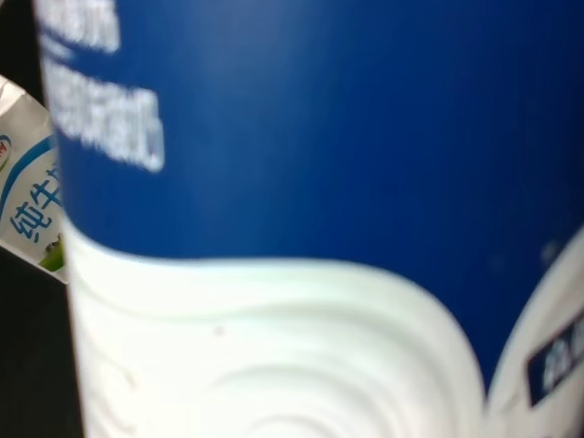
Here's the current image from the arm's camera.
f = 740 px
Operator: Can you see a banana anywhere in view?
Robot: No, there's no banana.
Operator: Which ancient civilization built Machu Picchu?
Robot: The Inca
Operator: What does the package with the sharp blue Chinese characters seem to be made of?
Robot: It seems to be made of coated paperboard.
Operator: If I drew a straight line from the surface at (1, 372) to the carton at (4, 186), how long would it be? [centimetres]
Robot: The distance is about 11.4 cm.
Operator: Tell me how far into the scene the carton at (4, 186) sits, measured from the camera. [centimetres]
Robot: I'd estimate 35.4 cm.
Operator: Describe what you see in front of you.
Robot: A blue and white container with blurry white lettering fills most of the view, very close to the camera. Behind it on the left is part of a white package with blue Chinese characters. The background is very dark.
